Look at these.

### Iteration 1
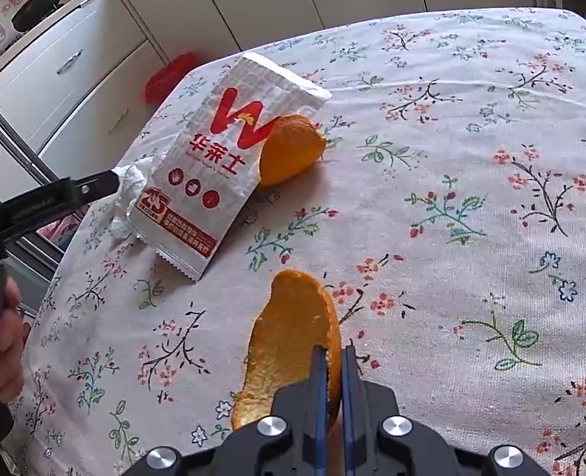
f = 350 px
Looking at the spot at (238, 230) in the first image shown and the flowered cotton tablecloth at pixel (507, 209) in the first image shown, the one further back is the spot at (238, 230) in the first image shown.
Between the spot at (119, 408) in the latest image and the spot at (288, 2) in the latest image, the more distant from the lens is the spot at (288, 2) in the latest image.

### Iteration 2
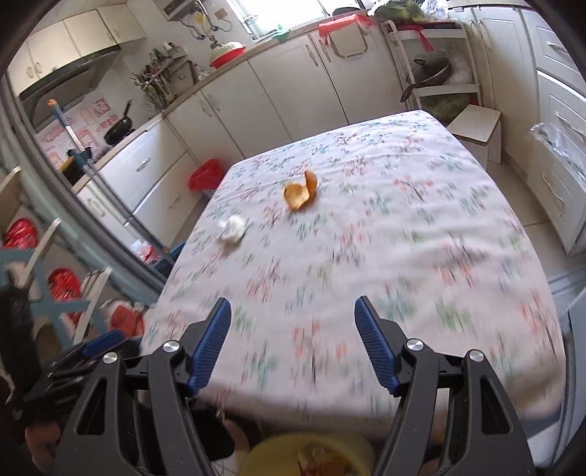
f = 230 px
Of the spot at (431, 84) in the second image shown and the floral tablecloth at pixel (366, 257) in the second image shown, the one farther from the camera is the spot at (431, 84) in the second image shown.
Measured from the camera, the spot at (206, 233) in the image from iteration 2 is 39.2 cm away.
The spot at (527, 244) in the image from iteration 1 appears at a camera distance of 12.7 cm.
